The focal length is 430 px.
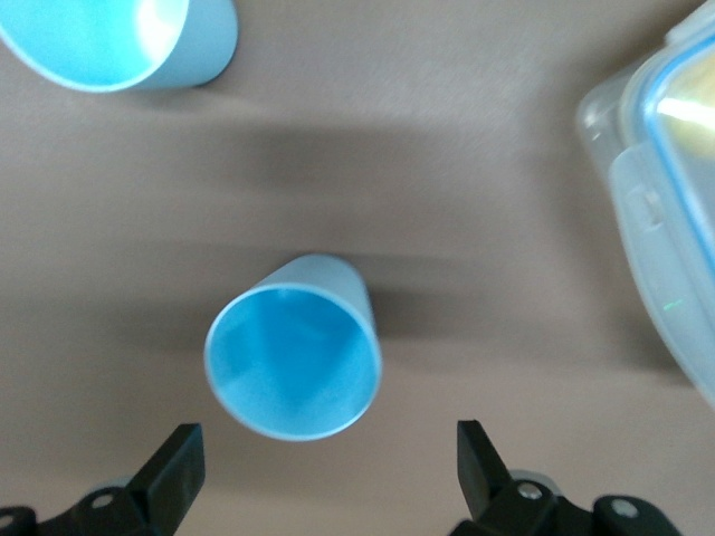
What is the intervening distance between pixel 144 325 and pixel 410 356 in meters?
0.17

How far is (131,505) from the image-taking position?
102 millimetres

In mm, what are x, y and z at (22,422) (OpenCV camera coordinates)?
(-243, 110, 309)

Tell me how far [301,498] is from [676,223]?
0.29m

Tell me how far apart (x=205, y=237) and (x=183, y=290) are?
1.53 inches

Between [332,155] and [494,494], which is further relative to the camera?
[332,155]

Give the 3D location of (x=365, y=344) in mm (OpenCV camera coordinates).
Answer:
(3, 41, 238)

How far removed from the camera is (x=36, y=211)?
0.858 feet

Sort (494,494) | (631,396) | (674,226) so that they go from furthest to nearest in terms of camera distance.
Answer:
(631,396) → (674,226) → (494,494)

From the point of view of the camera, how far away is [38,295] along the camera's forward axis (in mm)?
278

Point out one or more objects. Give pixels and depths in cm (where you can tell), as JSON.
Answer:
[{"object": "brighter cup", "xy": [293, 355], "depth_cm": 25.2}, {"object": "clear container", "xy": [670, 201]}]

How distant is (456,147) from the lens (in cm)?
23.6

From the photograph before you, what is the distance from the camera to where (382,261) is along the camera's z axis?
0.26 m

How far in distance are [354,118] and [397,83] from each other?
0.095ft

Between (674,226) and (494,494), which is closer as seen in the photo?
(494,494)

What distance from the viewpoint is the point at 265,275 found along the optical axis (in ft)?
0.87

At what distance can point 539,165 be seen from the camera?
236mm

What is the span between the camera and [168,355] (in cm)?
28.5
